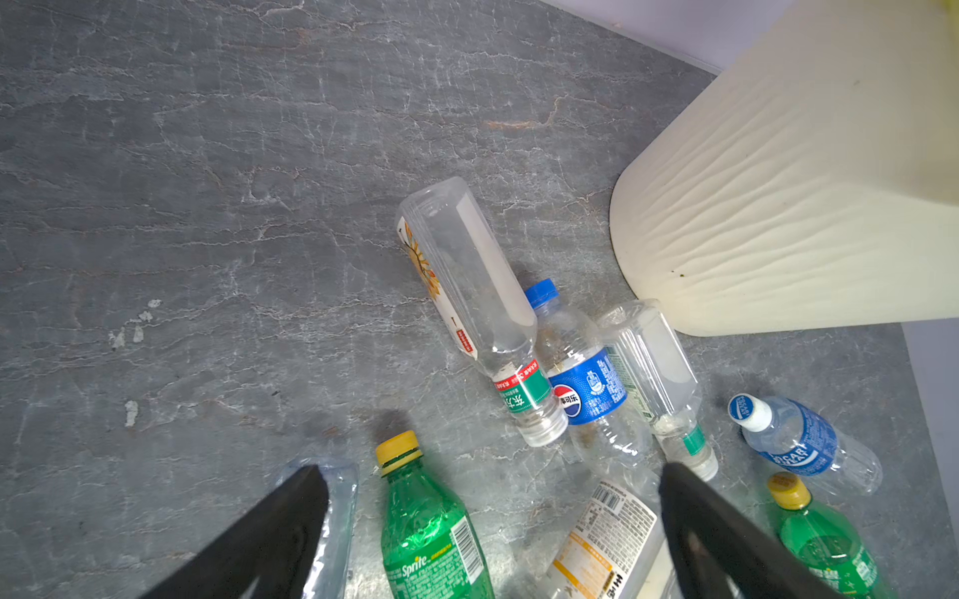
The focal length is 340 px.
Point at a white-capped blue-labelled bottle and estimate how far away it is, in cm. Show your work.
Pixel: (790, 435)
Opposite edges: (788, 471), (820, 416)
Apparent size = sqrt((820 - 788)^2 + (471 - 416)^2) = 64 px
Real size ≈ 6.0 cm
Depth = focal length * real size / apparent size = 340 * 6.0 / 64 = 31.9 cm
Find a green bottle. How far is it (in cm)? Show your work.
Pixel: (434, 562)
Opposite edges: (382, 533), (466, 510)
Apparent size = sqrt((466 - 382)^2 + (533 - 510)^2) = 87 px
Real size ≈ 5.6 cm
Depth = focal length * real size / apparent size = 340 * 5.6 / 87 = 21.9 cm
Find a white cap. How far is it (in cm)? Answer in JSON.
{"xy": [750, 413], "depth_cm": 33.6}
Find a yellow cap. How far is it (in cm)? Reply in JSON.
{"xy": [401, 448], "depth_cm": 24.1}
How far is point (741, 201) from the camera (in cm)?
24.2
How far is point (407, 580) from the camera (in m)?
0.204
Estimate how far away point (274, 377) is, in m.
0.250
